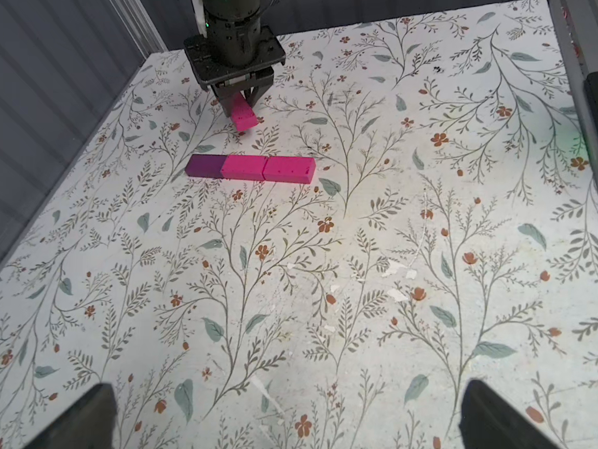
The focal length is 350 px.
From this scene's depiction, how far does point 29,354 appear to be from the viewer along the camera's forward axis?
39.4 cm

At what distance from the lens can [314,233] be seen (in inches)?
15.02

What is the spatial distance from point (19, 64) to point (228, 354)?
51.4cm

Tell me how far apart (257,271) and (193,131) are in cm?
26.6

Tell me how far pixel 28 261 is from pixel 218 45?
38.8cm

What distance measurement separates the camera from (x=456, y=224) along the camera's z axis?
34.7 cm

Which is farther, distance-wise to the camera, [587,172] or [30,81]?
[30,81]

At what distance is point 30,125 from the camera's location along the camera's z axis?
1.718 feet

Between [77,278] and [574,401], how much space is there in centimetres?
50.4

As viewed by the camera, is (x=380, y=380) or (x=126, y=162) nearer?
(x=380, y=380)

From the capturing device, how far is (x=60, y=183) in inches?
21.76

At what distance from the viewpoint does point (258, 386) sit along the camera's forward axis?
0.316m

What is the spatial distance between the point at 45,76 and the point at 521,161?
67.7cm

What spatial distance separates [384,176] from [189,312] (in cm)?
25.4

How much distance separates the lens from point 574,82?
0.396 metres

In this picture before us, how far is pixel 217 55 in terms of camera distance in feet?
1.152

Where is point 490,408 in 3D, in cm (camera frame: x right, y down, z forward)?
(4.5, 4.0, 8.7)

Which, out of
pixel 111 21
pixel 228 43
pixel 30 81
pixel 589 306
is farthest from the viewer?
pixel 111 21

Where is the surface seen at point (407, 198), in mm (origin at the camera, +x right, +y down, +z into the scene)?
(114, -27, 375)

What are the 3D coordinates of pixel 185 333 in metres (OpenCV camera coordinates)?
(-0.116, 0.102, 0.360)

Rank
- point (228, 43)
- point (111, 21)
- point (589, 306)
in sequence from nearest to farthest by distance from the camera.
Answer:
point (589, 306)
point (228, 43)
point (111, 21)

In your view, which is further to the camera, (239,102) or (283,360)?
(239,102)

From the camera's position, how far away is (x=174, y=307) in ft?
1.242
